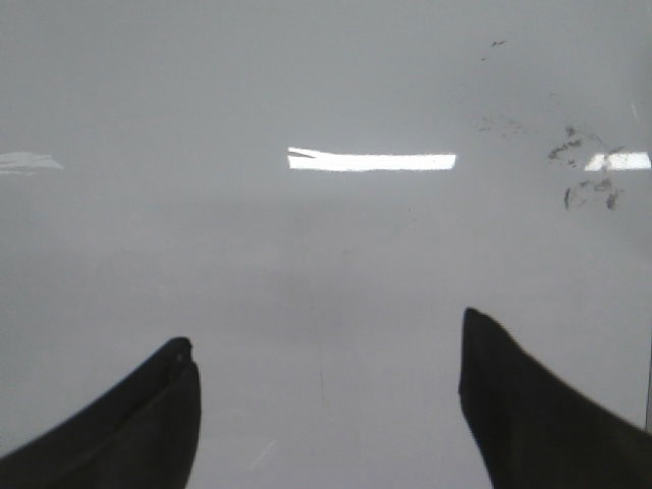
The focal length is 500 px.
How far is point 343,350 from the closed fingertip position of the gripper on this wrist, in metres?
0.26

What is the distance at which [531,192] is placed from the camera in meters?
0.36

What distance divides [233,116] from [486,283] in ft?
0.72

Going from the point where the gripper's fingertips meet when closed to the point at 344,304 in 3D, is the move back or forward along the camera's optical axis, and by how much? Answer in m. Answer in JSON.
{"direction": "forward", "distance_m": 0.254}

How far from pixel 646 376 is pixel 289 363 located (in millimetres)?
259

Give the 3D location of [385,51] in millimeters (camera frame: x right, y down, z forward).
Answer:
(44, -128, 356)

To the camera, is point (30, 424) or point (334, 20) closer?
point (334, 20)

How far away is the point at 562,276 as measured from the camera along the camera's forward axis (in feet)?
1.20

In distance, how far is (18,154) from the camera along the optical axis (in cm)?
36.5

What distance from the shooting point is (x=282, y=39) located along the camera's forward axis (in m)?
0.35

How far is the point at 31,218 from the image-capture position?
0.37 m

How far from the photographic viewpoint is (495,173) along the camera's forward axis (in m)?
0.36

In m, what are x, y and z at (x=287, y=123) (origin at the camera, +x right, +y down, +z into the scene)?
(-0.025, -0.078, 0.360)

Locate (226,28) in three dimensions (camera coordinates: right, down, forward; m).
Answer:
(-0.068, -0.144, 0.355)

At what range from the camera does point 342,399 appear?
0.38 m

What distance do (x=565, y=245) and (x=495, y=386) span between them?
11.95 inches

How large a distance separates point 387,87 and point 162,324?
23.9 cm

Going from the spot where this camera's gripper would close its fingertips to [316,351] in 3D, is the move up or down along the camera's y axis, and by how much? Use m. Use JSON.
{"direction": "down", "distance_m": 0.057}

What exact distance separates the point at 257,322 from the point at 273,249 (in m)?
0.06

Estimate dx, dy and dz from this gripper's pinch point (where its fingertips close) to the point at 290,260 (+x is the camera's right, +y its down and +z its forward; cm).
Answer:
(-2.7, -1.2, 25.2)

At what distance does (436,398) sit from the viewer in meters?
0.37

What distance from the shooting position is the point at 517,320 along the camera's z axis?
0.37 metres

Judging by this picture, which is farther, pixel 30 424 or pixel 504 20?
pixel 30 424

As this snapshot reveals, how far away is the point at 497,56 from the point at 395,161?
101 mm
